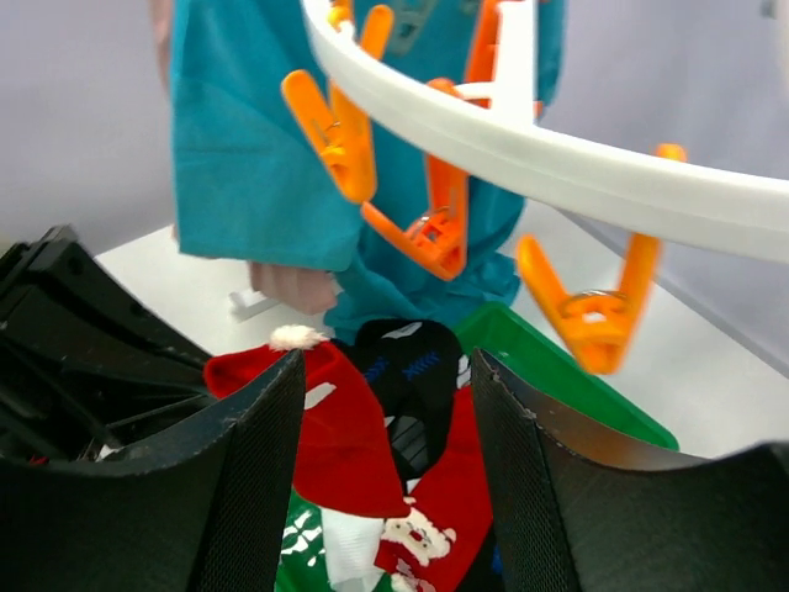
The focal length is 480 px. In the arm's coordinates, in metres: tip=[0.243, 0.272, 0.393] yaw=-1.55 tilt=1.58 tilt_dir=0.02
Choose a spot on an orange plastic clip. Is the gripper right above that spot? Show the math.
Orange plastic clip: pixel (434, 241)
Where the gripper would land: (385, 588)
Offset right in the image: about 0.019 m
Offset up in the image: about 0.060 m
Image right, in the arm's axes = (cos(yaw), sin(yaw)) = (cos(-1.55), sin(-1.55)) = (0.021, -1.000)
Image up, in the arm's axes = (-sin(yaw), cos(yaw)) = (1.000, 0.021)
Move = offset right * image right + offset up * image up = 0.019 * (0.021, -1.000) + 0.060 * (1.000, 0.021) = (0.060, -0.018) m
Target = tip + move = (0.243, 0.272) + (0.060, -0.018) = (0.303, 0.254) m
Distance to move = sqrt(0.060^2 + (-0.018)^2) = 0.063 m
Lined up (within 0.02 m)? 0.063 >= 0.02, so no
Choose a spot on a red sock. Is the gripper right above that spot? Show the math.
Red sock: pixel (428, 549)
Where the gripper would land: (385, 588)
Offset right in the image: about 0.039 m
Offset up in the image: about 0.027 m
Image right, in the arm's axes = (cos(yaw), sin(yaw)) = (cos(-1.55), sin(-1.55)) = (0.021, -1.000)
Image up, in the arm's axes = (-sin(yaw), cos(yaw)) = (1.000, 0.021)
Move = offset right * image right + offset up * image up = 0.039 * (0.021, -1.000) + 0.027 * (1.000, 0.021) = (0.028, -0.038) m
Target = tip + move = (0.243, 0.272) + (0.028, -0.038) = (0.271, 0.234) m
Distance to move = sqrt(0.028^2 + (-0.038)^2) = 0.047 m
Lined up (within 0.02 m)? 0.047 >= 0.02, so no
